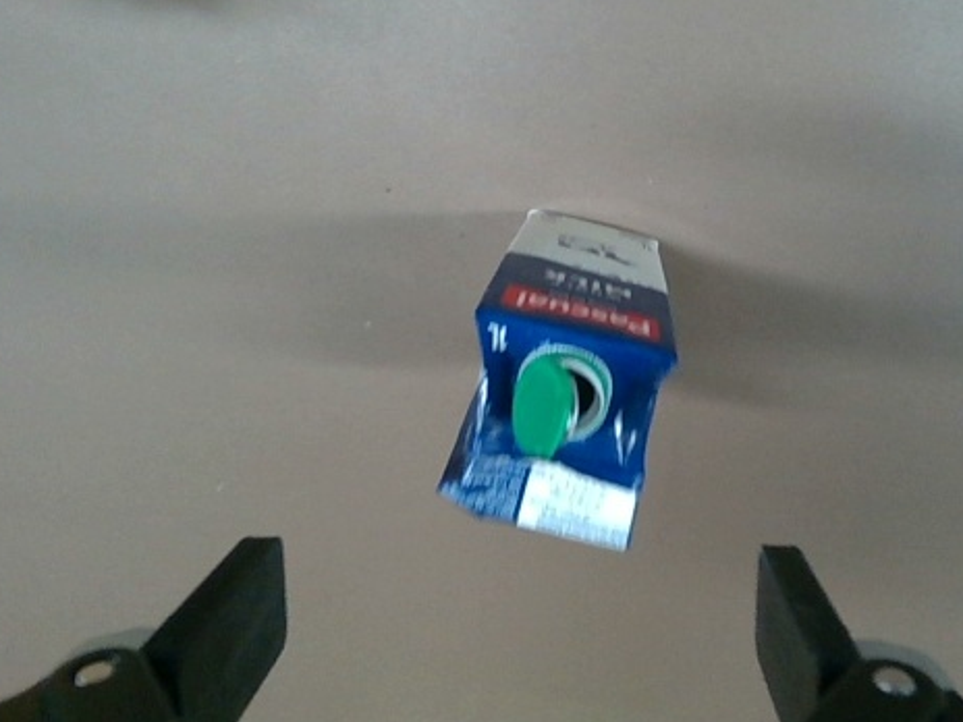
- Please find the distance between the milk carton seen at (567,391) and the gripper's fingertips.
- about 10.0 centimeters
